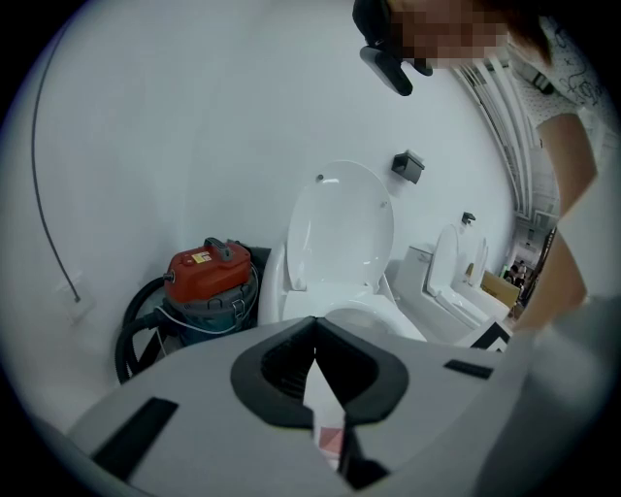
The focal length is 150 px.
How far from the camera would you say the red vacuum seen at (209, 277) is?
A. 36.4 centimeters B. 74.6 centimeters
A
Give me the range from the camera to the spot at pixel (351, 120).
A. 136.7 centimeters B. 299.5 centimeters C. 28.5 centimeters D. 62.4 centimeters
D
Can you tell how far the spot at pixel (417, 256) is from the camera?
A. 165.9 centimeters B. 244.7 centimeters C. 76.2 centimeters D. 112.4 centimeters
C
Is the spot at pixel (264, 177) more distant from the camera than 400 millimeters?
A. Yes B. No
A
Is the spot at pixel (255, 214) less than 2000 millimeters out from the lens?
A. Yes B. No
A
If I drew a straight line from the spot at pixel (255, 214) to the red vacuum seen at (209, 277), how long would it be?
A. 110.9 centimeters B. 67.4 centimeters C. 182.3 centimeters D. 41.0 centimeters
D
